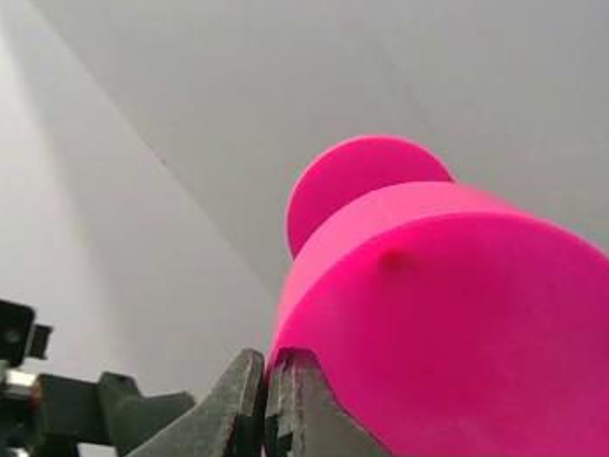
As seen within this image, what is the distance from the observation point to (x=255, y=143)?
3.071ft

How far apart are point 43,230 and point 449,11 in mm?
568

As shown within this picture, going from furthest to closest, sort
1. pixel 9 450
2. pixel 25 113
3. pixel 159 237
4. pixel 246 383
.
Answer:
pixel 159 237 > pixel 25 113 > pixel 9 450 > pixel 246 383

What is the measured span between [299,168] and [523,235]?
0.779 m

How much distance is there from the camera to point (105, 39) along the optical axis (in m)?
0.964

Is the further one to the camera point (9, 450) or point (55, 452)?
point (55, 452)

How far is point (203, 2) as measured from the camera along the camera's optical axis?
84.2 centimetres

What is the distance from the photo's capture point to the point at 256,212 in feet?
3.332

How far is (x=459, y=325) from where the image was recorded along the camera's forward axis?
0.554 ft

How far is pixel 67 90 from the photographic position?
97.8cm

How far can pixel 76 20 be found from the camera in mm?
973

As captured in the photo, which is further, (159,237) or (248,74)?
(159,237)

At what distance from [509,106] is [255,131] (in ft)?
1.127

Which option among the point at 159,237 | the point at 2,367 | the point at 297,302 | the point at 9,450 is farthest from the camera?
the point at 159,237

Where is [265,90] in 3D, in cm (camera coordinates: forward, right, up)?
(87.2, -4.8, 16.8)

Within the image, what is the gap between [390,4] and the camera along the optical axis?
28.35 inches

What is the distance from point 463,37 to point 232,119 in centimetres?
34.6

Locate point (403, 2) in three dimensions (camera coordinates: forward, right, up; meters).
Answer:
(0.712, 0.099, 0.225)

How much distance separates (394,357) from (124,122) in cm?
91.2

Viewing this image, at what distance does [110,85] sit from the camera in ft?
3.336

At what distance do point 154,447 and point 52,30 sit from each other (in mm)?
1012

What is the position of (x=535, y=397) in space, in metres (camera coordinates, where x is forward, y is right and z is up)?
(0.164, 0.056, -0.041)

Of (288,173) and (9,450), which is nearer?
(9,450)
